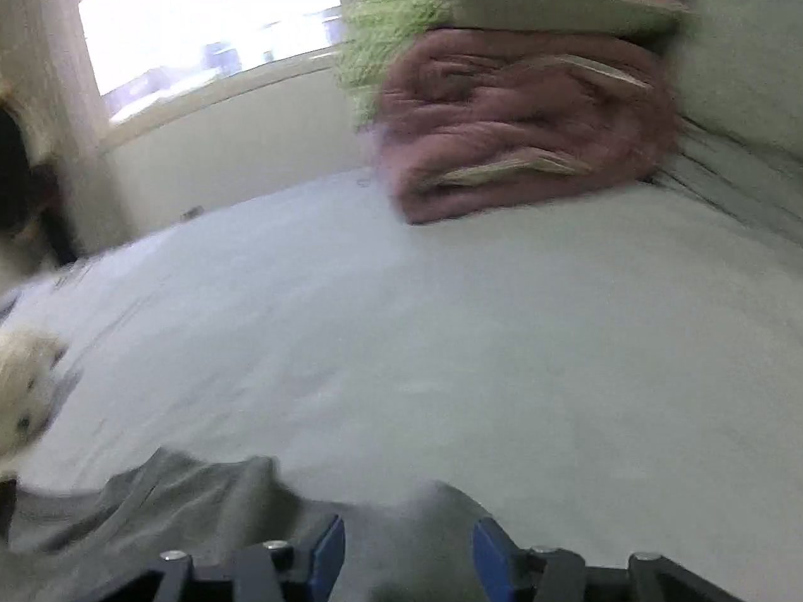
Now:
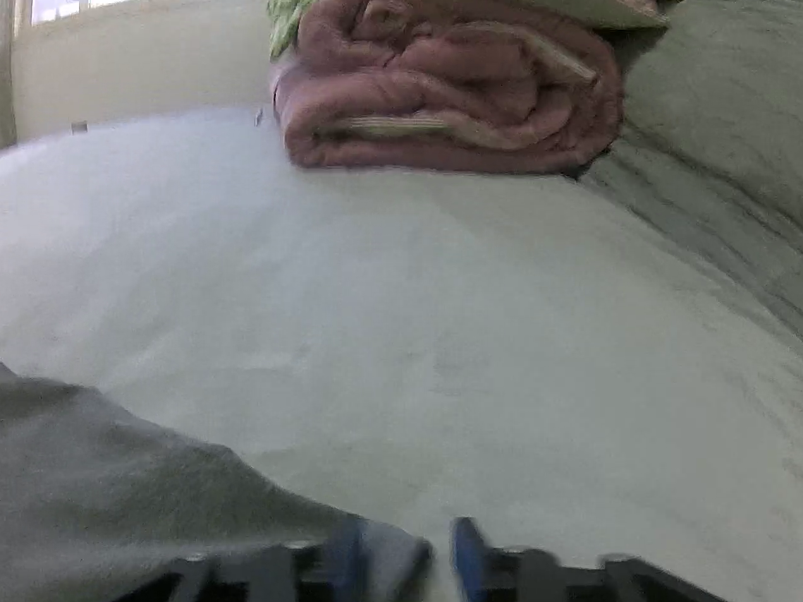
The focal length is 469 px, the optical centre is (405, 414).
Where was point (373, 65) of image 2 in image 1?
[451, 122]
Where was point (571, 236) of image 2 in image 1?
[655, 240]
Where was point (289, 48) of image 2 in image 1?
[373, 121]
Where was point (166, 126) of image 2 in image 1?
[278, 203]
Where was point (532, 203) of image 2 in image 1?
[617, 217]
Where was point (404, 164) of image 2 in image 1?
[501, 204]
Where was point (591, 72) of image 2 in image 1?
[643, 81]
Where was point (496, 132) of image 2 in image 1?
[573, 157]
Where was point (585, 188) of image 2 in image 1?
[663, 190]
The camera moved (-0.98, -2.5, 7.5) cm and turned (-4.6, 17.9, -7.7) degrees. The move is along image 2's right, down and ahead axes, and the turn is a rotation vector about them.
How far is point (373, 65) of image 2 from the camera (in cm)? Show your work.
Match in image 1: (451, 122)
Lens distortion: too large to triangulate
Depth ~ 49.9 cm
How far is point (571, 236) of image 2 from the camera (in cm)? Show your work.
Match in image 1: (655, 240)
Lens distortion: too large to triangulate
Depth ~ 45.0 cm
